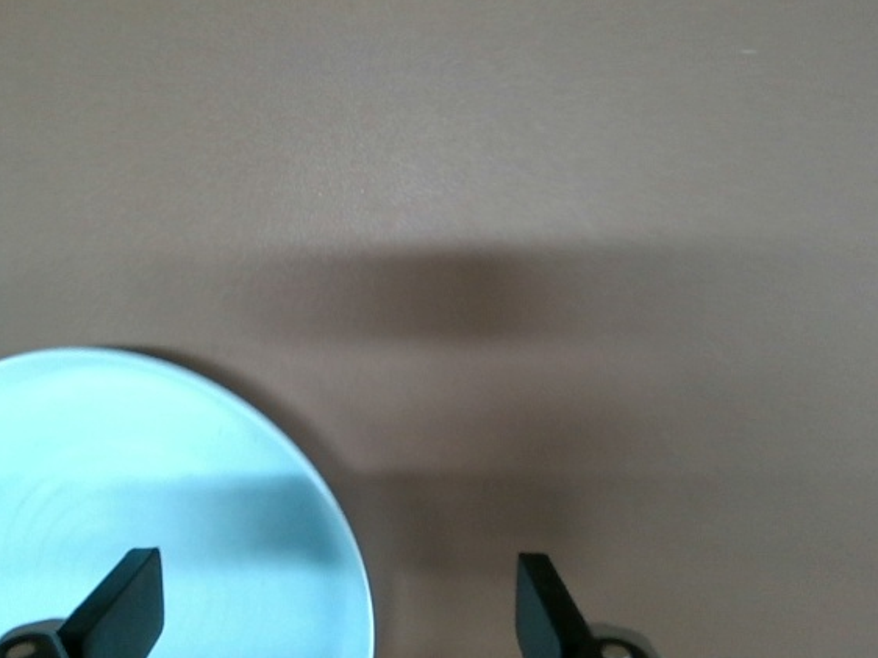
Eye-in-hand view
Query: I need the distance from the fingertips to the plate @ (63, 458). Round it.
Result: Approx. 12 centimetres.
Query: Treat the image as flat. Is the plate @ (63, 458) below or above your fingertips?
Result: Above.
